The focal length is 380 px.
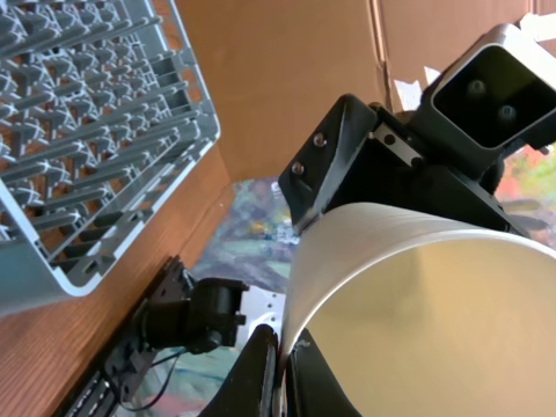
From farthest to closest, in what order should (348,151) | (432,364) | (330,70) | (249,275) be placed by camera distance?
(249,275)
(330,70)
(348,151)
(432,364)

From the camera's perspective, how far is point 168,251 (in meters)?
0.661

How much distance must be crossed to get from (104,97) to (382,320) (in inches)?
20.59

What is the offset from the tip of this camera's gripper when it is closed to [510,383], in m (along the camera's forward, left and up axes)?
(0.021, -0.073, -0.021)

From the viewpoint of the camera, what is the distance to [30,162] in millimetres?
399

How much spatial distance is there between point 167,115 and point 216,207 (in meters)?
0.269

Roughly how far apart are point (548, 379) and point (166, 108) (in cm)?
68.8

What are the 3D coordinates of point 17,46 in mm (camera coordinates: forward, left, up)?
(389, 269, 168)

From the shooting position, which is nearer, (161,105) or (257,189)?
(161,105)

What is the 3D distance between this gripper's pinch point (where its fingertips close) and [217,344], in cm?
38.6

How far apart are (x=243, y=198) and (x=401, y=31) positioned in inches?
21.76

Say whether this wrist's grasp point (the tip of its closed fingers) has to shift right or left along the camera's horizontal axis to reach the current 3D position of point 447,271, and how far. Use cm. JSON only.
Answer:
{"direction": "right", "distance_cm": 6.2}

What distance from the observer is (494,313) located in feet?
0.406

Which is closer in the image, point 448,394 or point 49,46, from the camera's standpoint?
point 448,394

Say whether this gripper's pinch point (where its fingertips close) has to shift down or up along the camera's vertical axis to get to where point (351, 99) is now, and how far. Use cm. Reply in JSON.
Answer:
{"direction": "up", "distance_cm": 8.9}

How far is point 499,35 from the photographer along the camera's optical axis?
0.167 meters

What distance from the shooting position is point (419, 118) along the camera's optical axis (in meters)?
0.200

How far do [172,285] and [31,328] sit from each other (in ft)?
0.764

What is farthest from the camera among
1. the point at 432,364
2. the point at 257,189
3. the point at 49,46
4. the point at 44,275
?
the point at 257,189

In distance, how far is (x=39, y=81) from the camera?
435 millimetres

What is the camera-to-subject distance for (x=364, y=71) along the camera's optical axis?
33.27 inches

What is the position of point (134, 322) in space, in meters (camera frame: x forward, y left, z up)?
(0.503, 0.191, -0.153)

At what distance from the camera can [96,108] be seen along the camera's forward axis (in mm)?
523

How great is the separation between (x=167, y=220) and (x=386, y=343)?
23.05 inches

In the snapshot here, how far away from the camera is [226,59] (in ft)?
2.895

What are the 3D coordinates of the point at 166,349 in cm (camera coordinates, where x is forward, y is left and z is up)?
(50.5, 15.0, -18.9)
